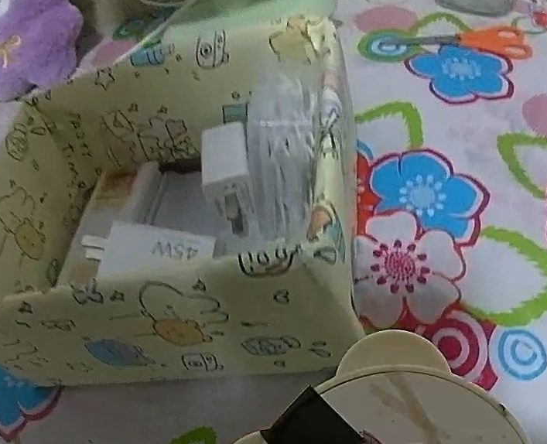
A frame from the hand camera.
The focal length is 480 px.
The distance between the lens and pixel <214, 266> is 149 mm.
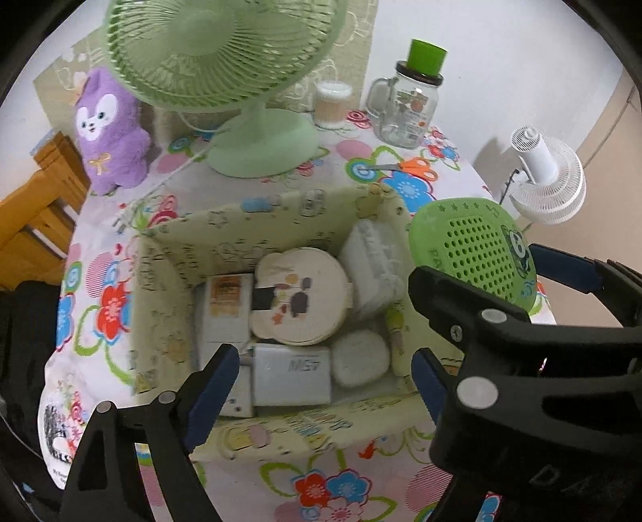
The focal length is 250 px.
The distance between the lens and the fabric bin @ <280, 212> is 164 mm.
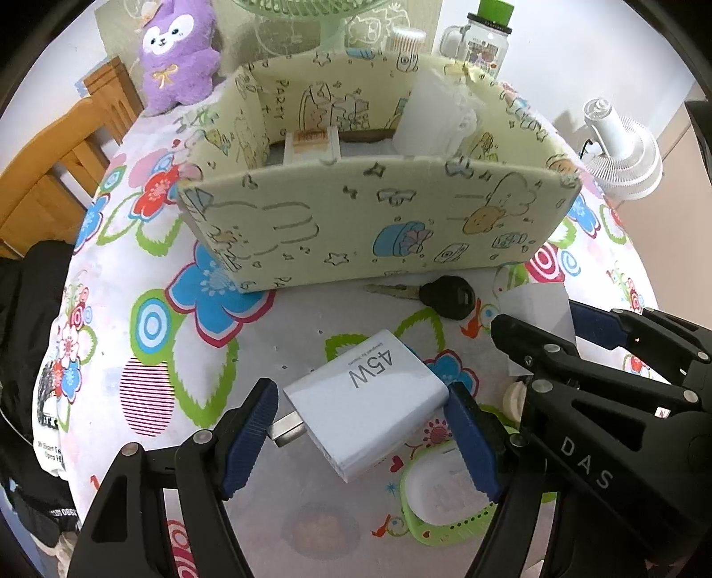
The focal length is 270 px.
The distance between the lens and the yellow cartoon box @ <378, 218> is 112 mm.
